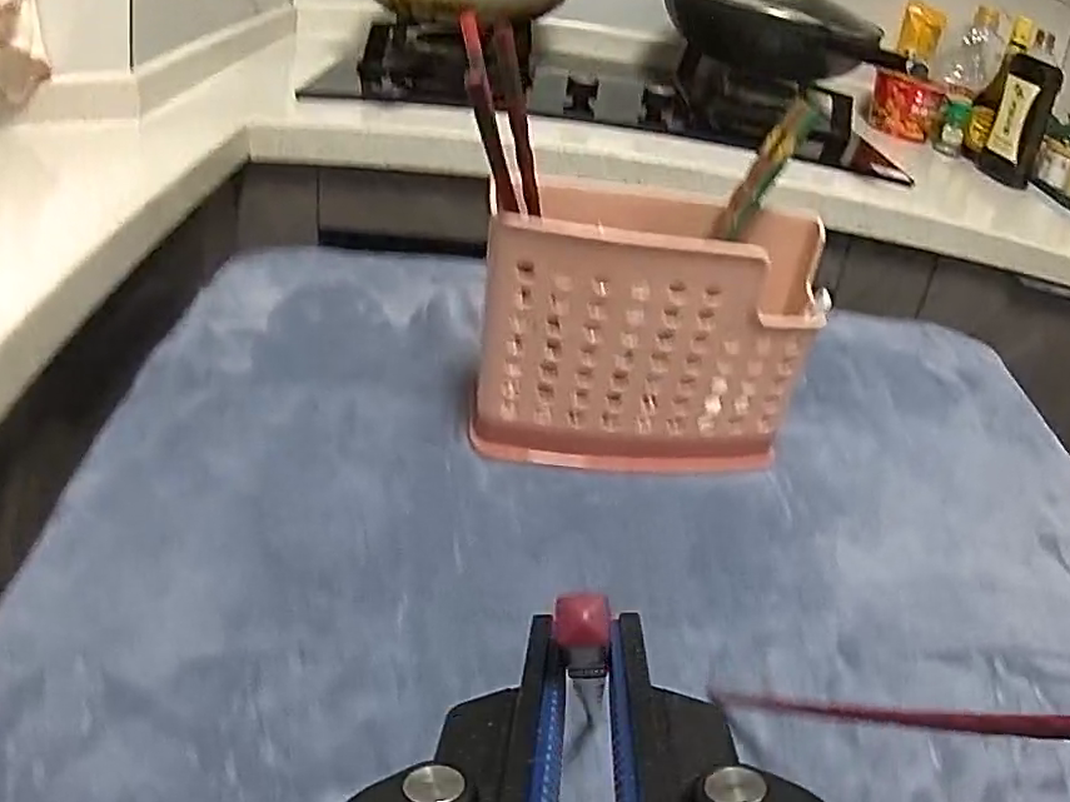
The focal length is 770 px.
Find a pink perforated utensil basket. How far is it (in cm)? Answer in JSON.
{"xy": [642, 343], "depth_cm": 39.7}
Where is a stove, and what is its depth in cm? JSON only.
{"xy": [705, 100], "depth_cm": 96.9}
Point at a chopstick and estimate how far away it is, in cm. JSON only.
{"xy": [468, 21], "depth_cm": 35.6}
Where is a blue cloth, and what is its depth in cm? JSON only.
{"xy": [280, 563], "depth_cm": 35.3}
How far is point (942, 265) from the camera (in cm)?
84.7
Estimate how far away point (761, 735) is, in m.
0.32
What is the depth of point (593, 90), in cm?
85.0
